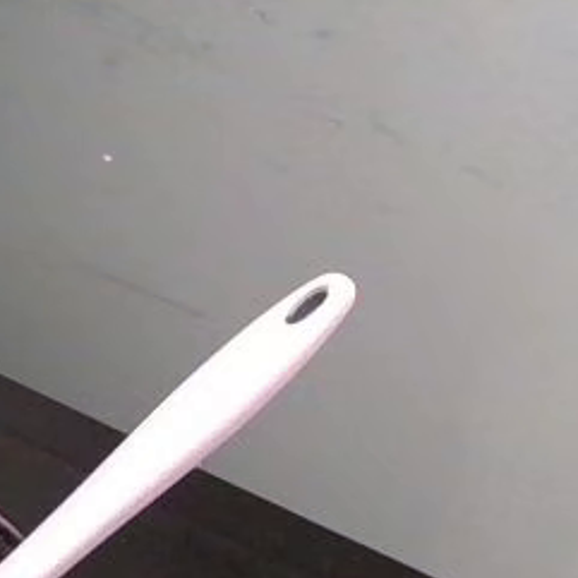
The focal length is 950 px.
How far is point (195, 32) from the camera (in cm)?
67.8
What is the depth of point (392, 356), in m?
0.72
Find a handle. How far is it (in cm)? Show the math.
Pixel: (274, 348)
Edges: (91, 473), (131, 517)
Span in pixels = sqrt((131 - 91)^2 + (517 - 473)^2) = 59 px
True span ≈ 1.3 cm
Distance from the camera = focal length * true span / span in pixels = 950 * 1.3 / 59 = 20.9 cm
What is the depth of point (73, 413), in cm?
44.8
